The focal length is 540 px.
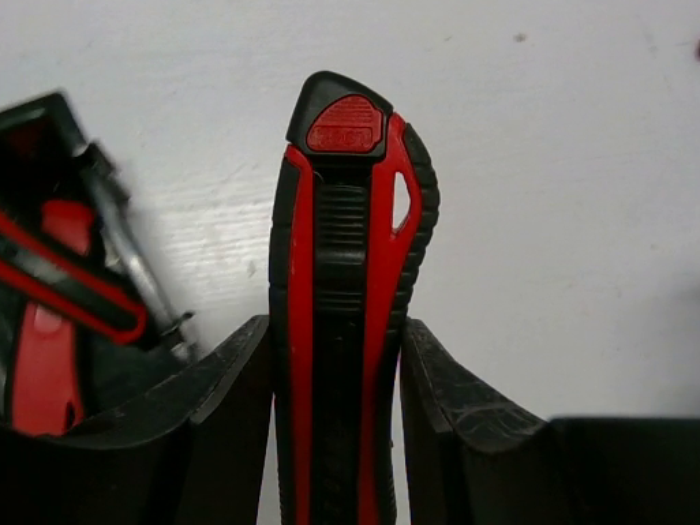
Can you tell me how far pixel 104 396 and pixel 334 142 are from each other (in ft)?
0.797

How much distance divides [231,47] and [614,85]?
0.912ft

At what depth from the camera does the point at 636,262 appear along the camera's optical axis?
0.383 meters

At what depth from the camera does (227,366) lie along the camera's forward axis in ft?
0.343

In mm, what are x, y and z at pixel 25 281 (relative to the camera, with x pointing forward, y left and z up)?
(251, 152, -9)

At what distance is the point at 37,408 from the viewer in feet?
0.897

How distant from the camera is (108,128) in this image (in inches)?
12.53

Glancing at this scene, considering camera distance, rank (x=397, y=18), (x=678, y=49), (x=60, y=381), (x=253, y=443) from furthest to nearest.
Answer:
(x=678, y=49)
(x=397, y=18)
(x=60, y=381)
(x=253, y=443)

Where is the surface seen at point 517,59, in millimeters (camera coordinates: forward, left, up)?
(381, -120, 145)

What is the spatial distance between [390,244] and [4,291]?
26.1 centimetres

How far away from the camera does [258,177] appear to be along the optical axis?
13.13 inches

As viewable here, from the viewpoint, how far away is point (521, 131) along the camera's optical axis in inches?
14.77

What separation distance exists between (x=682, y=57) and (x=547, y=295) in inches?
8.84

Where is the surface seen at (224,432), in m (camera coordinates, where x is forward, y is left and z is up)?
(0.087, 0.020, -0.028)

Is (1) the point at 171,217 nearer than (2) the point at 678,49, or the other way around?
(1) the point at 171,217

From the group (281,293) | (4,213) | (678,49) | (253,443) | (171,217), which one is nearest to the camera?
(253,443)

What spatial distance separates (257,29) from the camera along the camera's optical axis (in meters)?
0.343

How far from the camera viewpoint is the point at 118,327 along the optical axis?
284 millimetres

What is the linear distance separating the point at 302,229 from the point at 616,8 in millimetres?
396

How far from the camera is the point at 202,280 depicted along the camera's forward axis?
32.0 cm

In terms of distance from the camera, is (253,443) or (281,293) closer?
(253,443)

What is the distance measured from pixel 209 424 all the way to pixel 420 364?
0.142 ft

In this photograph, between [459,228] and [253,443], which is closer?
[253,443]
